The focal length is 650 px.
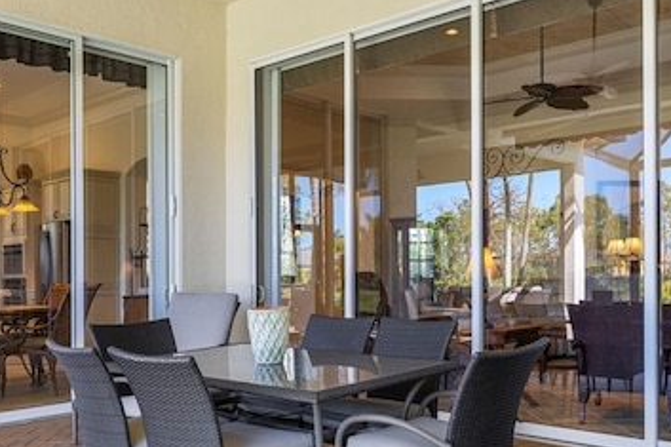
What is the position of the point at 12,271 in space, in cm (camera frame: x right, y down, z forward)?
(-356, 55, 736)

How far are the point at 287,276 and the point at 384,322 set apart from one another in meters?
2.82

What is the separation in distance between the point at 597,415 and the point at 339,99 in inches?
135

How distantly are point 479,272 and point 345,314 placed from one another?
4.56 feet

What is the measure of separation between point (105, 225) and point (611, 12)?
4.44 metres

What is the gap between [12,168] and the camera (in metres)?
7.67

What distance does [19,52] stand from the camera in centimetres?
542

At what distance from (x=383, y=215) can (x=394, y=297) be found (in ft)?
3.29

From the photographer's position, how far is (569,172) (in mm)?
8946

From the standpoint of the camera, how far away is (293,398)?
2387mm

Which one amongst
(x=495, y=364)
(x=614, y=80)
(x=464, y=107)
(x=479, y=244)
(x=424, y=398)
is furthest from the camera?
(x=614, y=80)

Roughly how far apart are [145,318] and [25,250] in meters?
2.04

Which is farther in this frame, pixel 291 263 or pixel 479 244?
pixel 291 263

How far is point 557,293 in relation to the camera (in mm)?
7843

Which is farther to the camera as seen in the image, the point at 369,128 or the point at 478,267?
the point at 369,128

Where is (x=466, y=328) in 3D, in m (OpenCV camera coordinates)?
(1.04, 0.82, 4.96)

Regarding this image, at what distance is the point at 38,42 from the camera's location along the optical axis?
5433mm

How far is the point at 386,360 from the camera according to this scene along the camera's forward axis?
3166 mm

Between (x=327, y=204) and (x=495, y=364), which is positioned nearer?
(x=495, y=364)

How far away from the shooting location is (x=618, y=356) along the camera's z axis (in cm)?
425

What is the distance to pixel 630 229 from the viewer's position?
231 inches

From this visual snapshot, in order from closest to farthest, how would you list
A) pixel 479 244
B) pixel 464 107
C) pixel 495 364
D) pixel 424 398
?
pixel 495 364 → pixel 424 398 → pixel 479 244 → pixel 464 107

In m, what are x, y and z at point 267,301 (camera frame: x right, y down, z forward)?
(-0.65, 0.76, 6.24)
